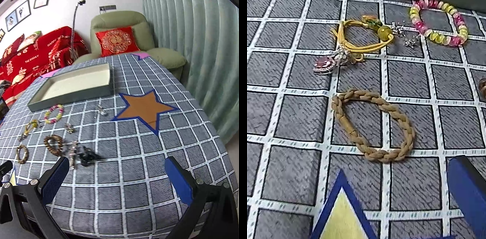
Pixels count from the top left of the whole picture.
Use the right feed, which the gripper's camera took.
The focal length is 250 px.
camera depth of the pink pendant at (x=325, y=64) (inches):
8
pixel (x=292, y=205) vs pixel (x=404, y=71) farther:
pixel (x=404, y=71)
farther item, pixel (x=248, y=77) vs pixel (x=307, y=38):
pixel (x=307, y=38)
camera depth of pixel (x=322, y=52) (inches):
8
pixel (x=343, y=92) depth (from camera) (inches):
7
